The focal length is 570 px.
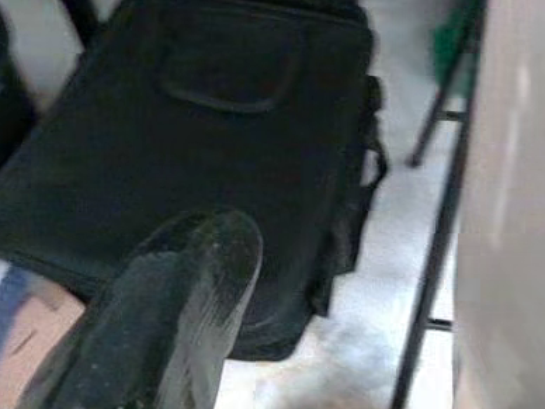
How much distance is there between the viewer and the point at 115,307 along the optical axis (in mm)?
68

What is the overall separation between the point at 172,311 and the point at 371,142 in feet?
2.37

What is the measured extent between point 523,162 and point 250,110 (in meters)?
0.61

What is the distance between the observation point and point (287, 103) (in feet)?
2.17

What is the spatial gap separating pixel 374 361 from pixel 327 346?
0.06m

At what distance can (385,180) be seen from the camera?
0.86 metres

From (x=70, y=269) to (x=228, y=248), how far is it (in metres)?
0.52

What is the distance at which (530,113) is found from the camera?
0.05m

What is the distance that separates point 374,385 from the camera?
2.370 ft

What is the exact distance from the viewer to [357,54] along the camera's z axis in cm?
72.7

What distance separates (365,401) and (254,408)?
14.0 cm

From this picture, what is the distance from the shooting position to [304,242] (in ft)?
1.90

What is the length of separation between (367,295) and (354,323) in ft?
0.14

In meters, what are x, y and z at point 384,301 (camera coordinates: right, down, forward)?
(0.155, 0.134, 0.776)

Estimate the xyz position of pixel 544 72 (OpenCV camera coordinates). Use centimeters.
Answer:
(2.4, -1.2, 4.8)

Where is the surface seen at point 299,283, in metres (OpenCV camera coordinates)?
(0.029, 0.080, 0.579)

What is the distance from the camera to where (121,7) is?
2.490ft

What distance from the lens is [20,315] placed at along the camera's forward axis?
0.75 m
